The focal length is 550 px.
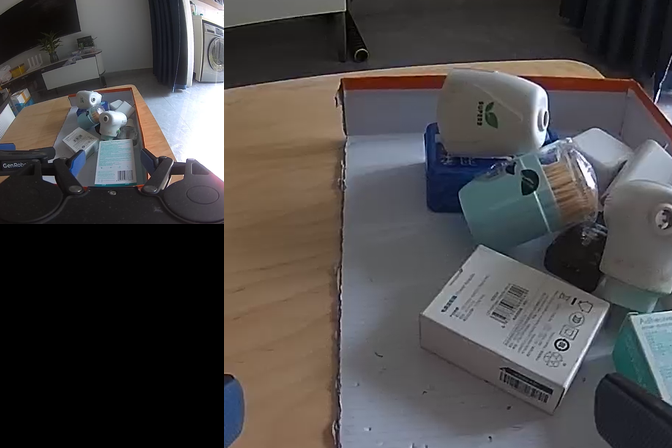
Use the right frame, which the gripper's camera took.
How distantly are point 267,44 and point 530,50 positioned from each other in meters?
0.72

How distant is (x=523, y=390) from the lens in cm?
23.8

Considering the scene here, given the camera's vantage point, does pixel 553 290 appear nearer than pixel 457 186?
Yes

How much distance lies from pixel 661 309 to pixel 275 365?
19.8cm

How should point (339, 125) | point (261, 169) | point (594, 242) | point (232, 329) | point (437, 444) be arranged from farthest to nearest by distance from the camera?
point (339, 125), point (261, 169), point (594, 242), point (232, 329), point (437, 444)

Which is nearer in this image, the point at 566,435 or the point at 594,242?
the point at 566,435

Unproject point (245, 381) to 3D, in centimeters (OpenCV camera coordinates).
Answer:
(-9.4, 7.3, 23.6)

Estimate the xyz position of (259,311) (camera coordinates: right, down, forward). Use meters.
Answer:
(-0.096, 0.044, 0.265)

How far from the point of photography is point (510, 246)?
300mm

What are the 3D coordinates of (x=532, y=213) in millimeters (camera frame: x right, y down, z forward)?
(44, -5, 289)

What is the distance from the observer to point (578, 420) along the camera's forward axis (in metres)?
0.24

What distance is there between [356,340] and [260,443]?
0.228 feet

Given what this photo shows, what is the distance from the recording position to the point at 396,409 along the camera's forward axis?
237 mm

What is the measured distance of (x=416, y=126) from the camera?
0.38 metres

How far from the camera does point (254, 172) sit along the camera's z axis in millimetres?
353

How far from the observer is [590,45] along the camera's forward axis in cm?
142.4

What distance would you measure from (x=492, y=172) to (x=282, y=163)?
0.15 metres

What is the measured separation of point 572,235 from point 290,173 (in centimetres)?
18.5

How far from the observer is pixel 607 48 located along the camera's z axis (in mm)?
1390

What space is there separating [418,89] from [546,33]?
50.65 inches

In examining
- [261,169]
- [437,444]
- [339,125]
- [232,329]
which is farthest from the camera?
[339,125]

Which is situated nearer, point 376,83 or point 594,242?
point 594,242

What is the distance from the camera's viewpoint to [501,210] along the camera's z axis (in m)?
0.29
